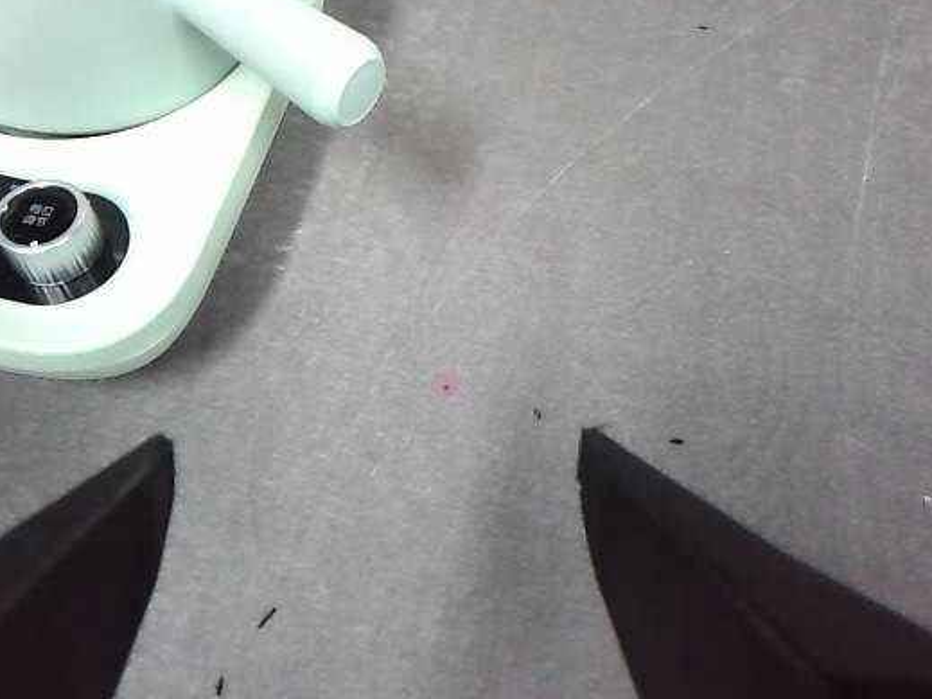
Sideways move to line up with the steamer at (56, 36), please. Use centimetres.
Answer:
The horizontal offset in the image from the tool tip to the steamer at (56, 36) is 11.2 centimeters left.
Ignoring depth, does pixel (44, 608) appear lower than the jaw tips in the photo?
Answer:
Yes.
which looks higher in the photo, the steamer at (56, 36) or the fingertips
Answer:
In the photo, the steamer at (56, 36) appears higher than the fingertips.
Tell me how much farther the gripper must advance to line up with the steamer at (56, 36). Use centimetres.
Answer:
The gripper's remaining advance to be level with the steamer at (56, 36) is 19.3 centimeters.
